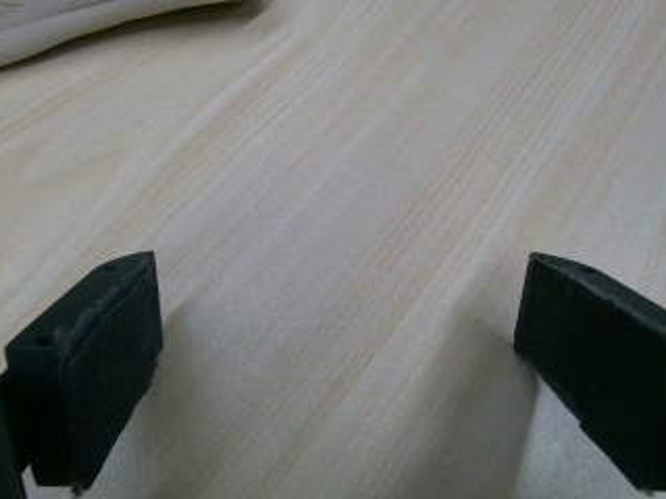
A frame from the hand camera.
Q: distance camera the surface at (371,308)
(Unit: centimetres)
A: 10.9
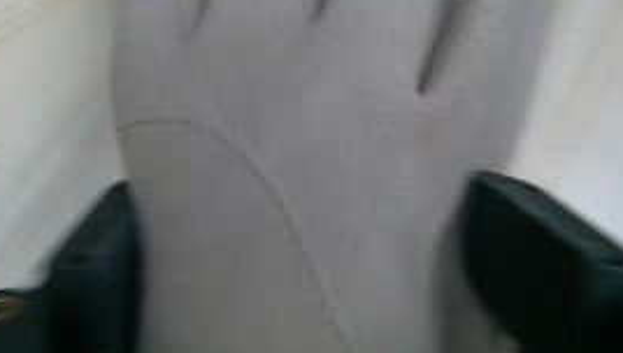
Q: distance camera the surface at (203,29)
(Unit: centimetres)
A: 11.3
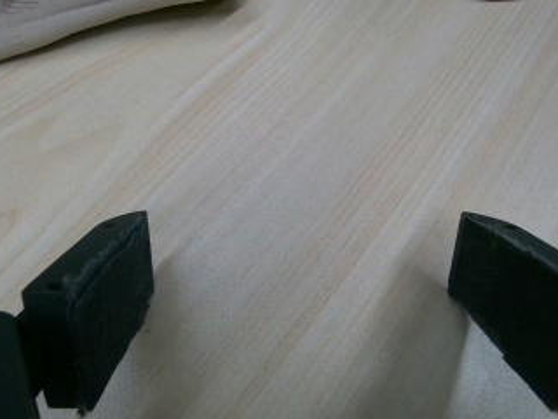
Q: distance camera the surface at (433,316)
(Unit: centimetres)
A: 10.2
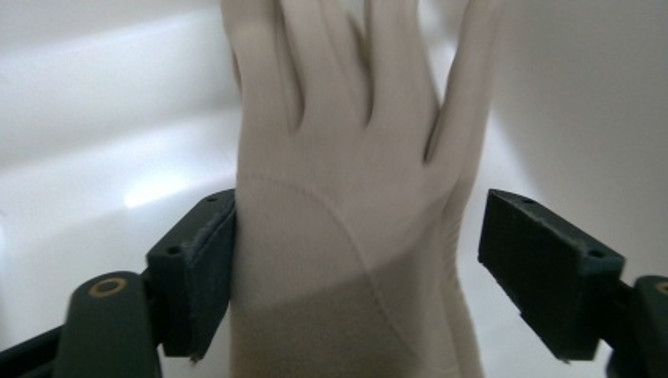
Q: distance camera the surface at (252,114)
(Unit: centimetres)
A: 10.3
